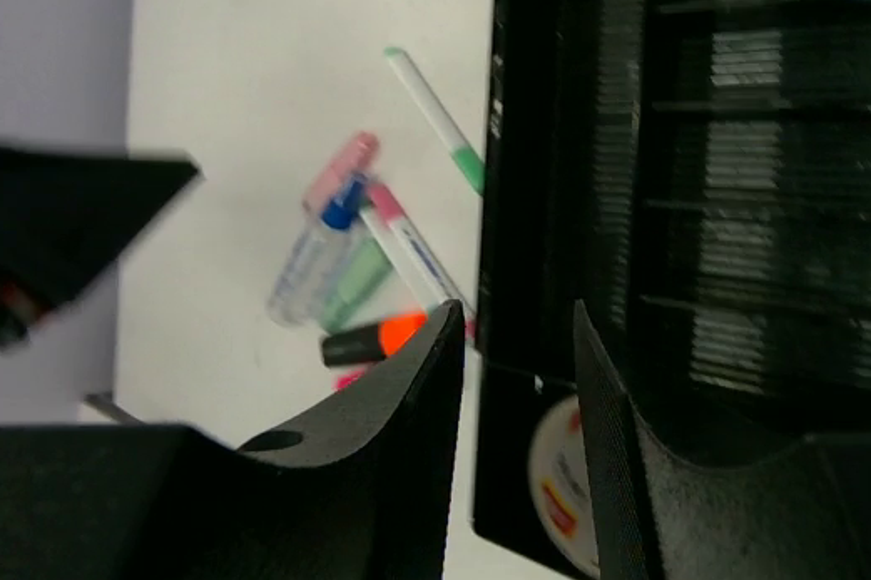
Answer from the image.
Which way, up or down in the image, would the pink highlighter at (x=356, y=152) have to slide to end up at the blue-capped bottle?

Down

What vertical direction in the picture is the pink highlighter at (x=356, y=152) from the orange highlighter at (x=375, y=341), up or down?

Up

which way from the pink highlighter at (x=356, y=152) are the jaws in the image, right or left?

Right

